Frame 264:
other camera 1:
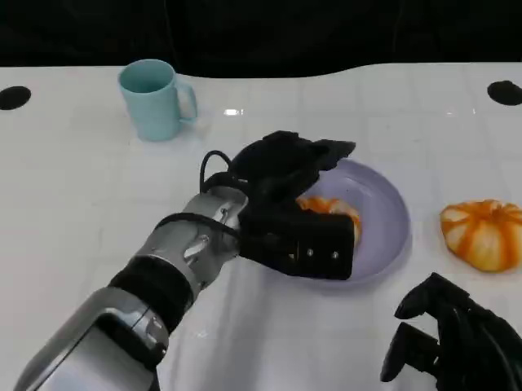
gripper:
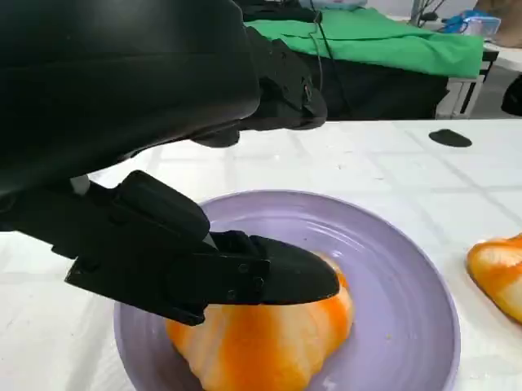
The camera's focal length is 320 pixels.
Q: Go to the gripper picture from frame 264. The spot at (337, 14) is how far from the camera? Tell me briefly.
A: 1.082 m, roughly.
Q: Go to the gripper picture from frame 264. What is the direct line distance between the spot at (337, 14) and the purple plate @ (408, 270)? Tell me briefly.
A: ~1.104 m
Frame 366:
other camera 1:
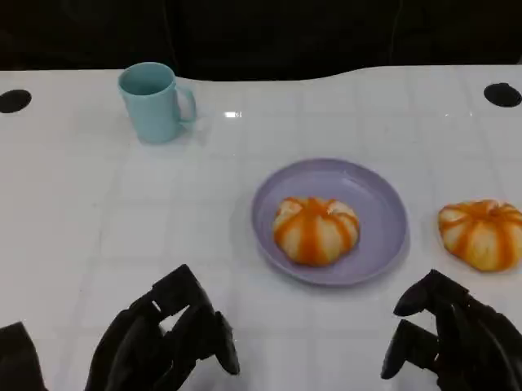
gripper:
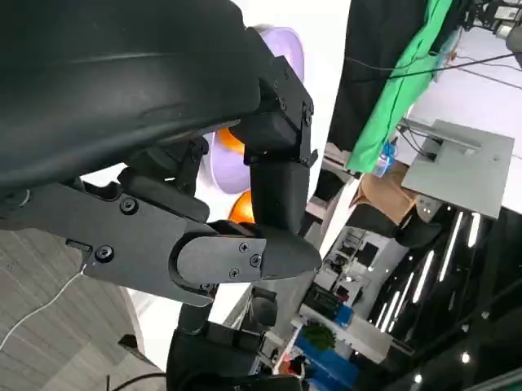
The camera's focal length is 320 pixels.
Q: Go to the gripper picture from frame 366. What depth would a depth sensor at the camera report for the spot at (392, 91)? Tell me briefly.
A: Depth: 0.806 m.
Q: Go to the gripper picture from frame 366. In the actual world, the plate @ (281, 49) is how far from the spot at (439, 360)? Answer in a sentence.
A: That's roughly 4.418 m.
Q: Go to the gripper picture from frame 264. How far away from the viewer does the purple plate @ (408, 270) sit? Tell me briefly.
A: Looks like 0.222 m.
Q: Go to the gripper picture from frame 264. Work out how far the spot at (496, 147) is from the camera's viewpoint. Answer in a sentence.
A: I'd estimate 0.446 m.
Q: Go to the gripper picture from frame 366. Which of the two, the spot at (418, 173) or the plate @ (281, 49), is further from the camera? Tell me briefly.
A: The spot at (418, 173), by depth.
